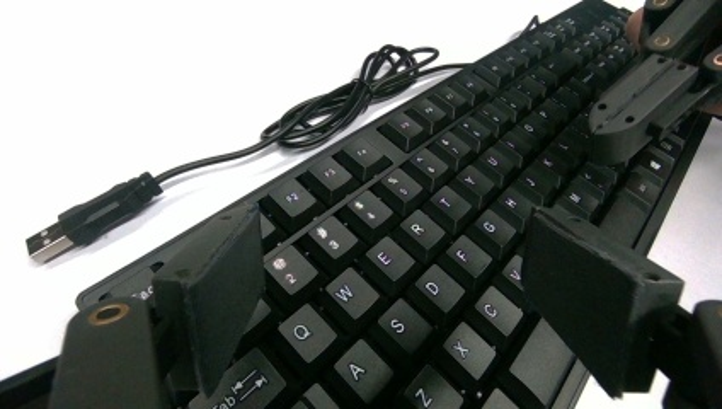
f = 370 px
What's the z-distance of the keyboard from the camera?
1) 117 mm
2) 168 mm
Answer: 1
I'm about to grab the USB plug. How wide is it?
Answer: 13 mm.
